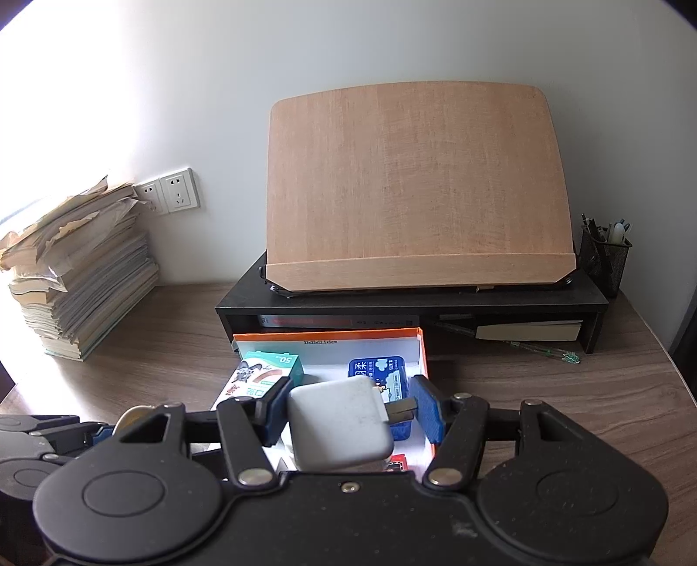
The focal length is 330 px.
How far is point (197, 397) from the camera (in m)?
0.370
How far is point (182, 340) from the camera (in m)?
0.481
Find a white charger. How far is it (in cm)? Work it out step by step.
Location: (340, 427)
Edge pixels: (290, 433), (388, 415)
Span in pixels = √((388 − 290)² + (433 − 415)²) = 100 px
Real span ≈ 3.5 cm
Distance from the camera = focal length × real span / span in pixels = 330 × 3.5 / 100 = 11.6 cm
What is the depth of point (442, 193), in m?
0.358
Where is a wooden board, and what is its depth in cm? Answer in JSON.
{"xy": [400, 183], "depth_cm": 36.7}
